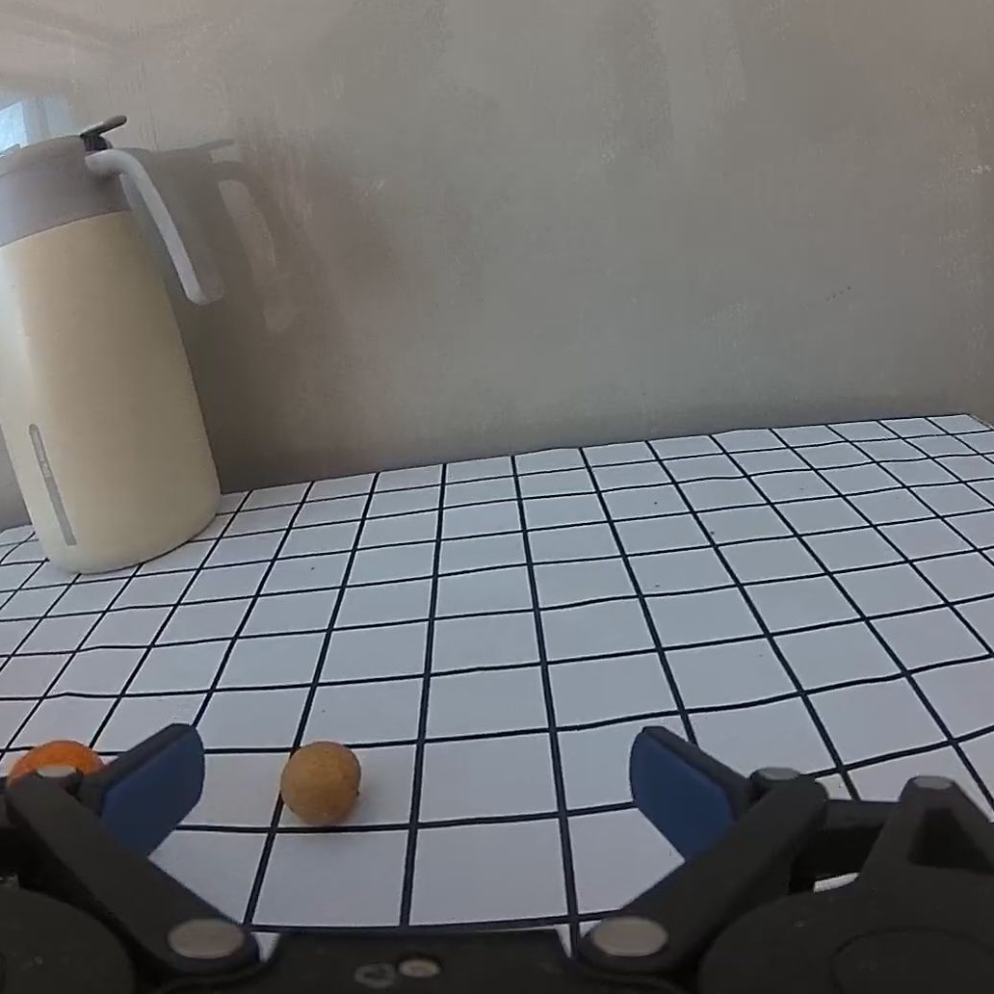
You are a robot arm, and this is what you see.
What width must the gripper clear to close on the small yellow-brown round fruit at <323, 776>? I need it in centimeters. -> About 2.5 centimeters
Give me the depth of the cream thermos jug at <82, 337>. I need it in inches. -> About 14.5 inches
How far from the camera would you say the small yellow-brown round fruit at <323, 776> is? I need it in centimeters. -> About 21.2 centimeters
